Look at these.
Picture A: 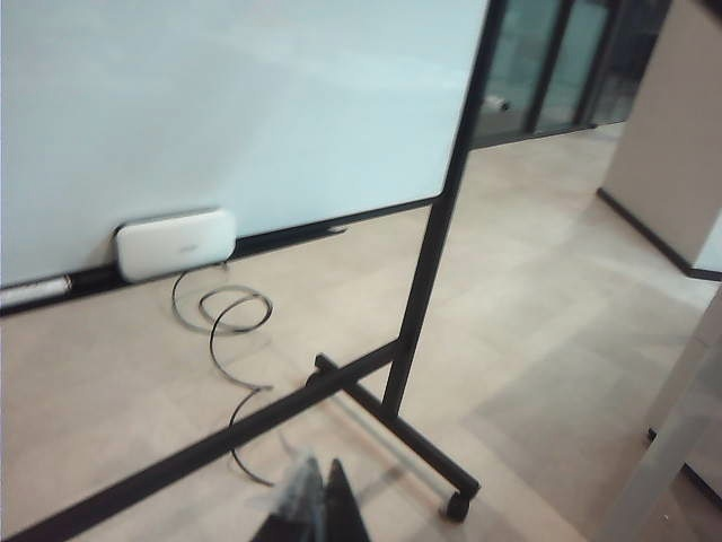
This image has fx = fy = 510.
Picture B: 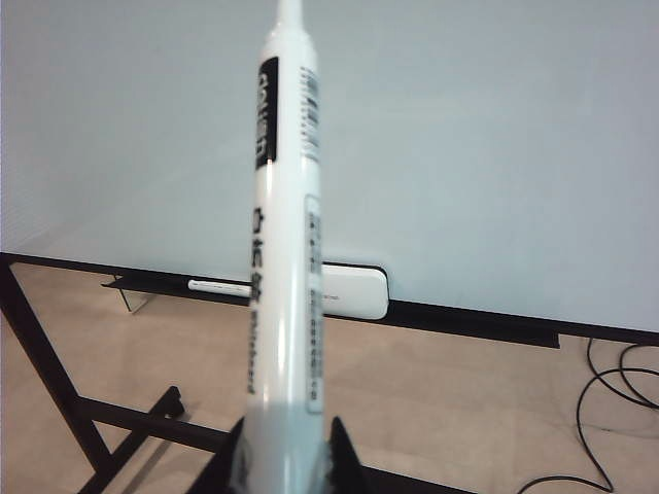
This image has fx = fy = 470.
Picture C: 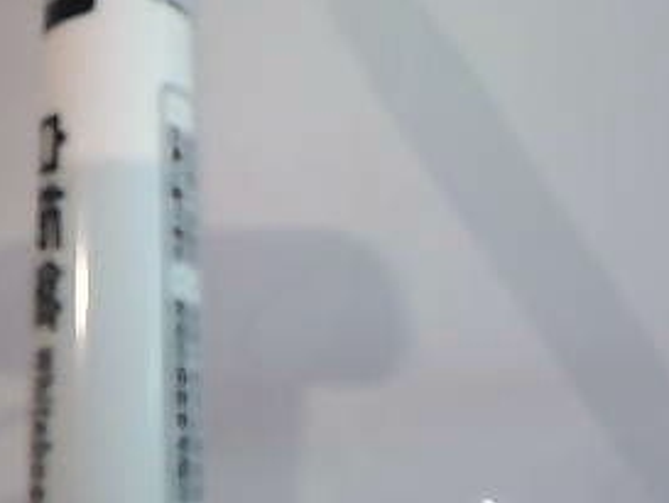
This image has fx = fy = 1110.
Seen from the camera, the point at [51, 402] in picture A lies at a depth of 1225 mm.
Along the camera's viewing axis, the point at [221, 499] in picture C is 243 mm out.
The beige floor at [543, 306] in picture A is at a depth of 2047 mm.
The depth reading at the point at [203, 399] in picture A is 1316 mm.
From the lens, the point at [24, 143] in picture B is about 648 mm away.
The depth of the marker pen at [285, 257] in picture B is 95 mm.
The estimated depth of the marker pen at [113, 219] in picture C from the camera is 99 mm.
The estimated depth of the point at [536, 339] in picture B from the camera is 480 mm.
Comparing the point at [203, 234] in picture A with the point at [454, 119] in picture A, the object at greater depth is the point at [454, 119] in picture A.
